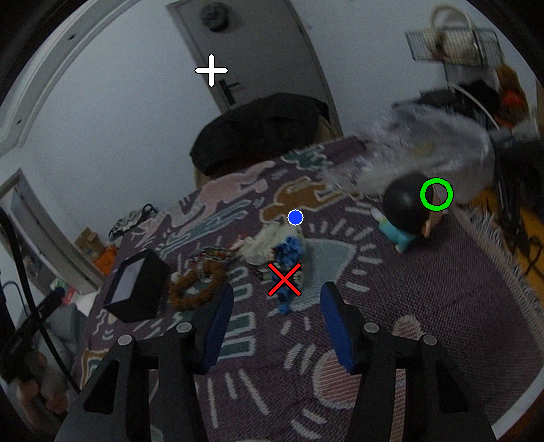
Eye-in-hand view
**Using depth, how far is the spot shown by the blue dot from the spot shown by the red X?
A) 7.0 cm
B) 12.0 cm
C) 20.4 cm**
B

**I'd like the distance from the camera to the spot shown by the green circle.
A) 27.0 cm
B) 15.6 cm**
B

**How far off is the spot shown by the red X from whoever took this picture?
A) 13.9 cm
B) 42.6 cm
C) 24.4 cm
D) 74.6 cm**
C

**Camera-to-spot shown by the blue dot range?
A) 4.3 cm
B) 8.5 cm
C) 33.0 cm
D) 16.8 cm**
C

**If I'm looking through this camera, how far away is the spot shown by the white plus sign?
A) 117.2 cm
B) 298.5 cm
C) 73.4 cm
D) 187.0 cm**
A

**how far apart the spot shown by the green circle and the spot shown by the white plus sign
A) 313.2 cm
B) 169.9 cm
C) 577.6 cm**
B

